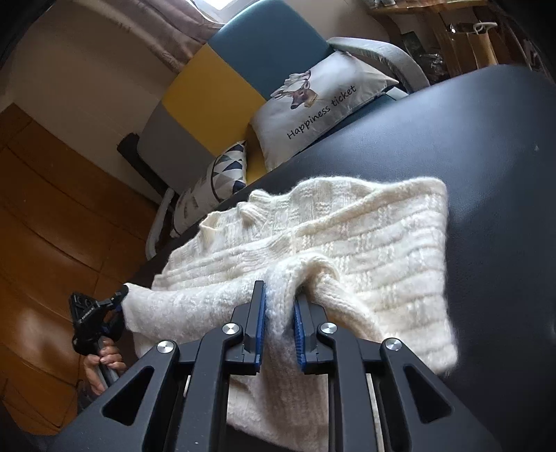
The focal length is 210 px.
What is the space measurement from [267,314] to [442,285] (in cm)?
10.1

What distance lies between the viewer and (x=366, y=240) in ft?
0.476

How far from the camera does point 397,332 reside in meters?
0.091

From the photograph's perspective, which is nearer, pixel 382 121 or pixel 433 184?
pixel 433 184

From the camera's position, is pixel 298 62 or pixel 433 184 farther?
pixel 298 62

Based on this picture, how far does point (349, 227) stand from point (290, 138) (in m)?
0.564

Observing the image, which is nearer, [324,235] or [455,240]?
[455,240]

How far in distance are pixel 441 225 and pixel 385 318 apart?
70 millimetres

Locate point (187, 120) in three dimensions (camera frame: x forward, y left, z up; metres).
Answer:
(0.848, 0.407, 0.523)

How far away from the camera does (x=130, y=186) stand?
139.9 centimetres

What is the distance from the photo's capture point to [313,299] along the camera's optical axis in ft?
0.347

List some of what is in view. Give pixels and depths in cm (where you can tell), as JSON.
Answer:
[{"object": "triangle-patterned pillow", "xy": [222, 174], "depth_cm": 78.1}, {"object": "table", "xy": [487, 156]}, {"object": "sweater", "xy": [365, 236], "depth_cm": 14.7}]

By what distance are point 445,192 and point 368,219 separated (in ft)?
0.220

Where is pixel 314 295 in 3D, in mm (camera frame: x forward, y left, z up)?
(106, -21, -33)

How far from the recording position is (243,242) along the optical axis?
255 mm

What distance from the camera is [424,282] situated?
0.093 metres

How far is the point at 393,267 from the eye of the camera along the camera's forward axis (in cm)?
11.5

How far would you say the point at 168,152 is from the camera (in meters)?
0.977
